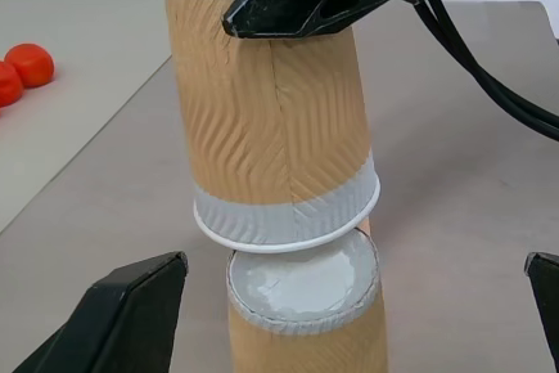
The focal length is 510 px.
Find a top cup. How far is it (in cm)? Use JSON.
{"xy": [274, 115], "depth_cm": 13.6}
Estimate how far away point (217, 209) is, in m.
0.156
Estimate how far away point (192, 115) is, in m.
0.144
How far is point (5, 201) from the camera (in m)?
0.343
